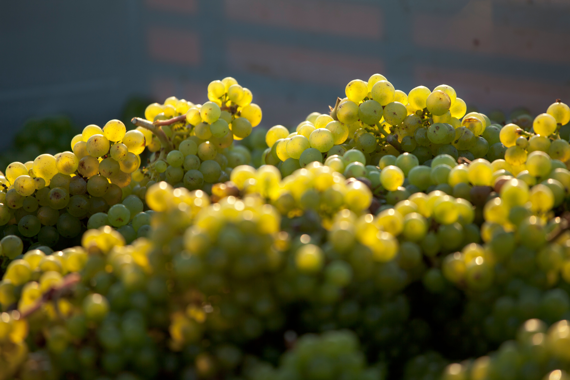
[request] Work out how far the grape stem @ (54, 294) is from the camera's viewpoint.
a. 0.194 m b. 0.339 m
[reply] b
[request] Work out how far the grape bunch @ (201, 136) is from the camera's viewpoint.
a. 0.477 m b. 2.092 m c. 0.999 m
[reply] a
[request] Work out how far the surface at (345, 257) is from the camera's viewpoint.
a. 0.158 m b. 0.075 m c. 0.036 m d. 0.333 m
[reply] d
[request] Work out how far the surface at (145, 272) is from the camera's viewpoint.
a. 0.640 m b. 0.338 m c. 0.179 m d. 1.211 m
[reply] b
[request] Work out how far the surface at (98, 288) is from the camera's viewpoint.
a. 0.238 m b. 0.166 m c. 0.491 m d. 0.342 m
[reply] d
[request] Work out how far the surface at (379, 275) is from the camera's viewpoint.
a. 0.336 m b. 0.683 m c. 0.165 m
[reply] a
